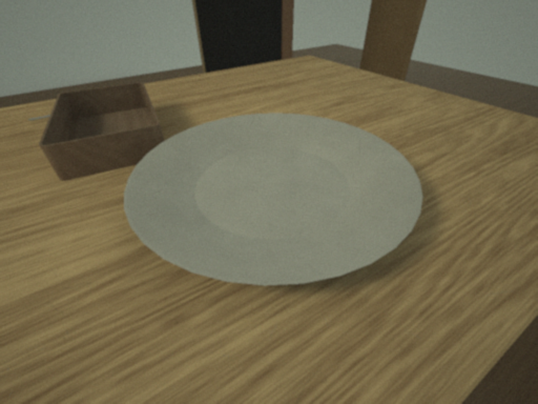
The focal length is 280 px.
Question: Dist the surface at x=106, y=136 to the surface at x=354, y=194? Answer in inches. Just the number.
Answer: 10.0

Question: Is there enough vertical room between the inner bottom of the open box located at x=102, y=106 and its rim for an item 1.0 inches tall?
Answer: yes

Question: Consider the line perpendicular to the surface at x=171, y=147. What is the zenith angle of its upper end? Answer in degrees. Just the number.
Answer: 24

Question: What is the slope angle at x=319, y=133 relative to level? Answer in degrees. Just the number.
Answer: 24

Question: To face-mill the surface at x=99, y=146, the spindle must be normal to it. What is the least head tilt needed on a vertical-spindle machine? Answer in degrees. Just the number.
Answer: 90

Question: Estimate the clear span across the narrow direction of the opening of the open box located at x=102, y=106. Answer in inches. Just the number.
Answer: 4.3

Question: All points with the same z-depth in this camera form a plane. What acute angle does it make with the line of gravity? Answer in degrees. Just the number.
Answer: 39

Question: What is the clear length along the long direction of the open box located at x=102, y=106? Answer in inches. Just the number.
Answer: 6.9

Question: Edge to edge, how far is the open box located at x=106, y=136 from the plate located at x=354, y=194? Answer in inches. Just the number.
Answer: 0.3

